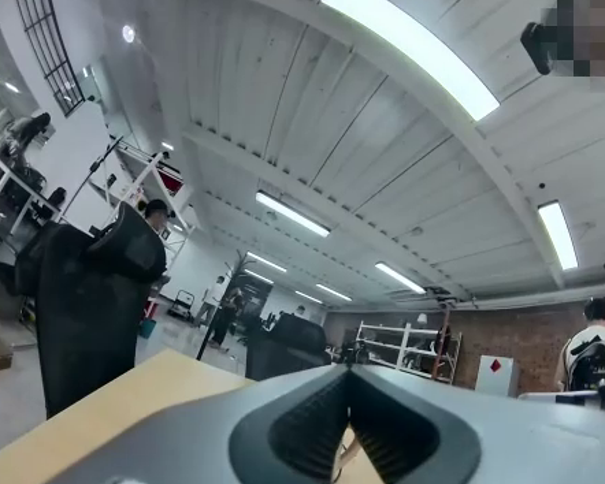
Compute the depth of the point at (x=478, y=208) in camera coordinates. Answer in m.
1.2
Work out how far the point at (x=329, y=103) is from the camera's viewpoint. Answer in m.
1.2
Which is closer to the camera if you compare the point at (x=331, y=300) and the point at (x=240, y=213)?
point at (x=240, y=213)
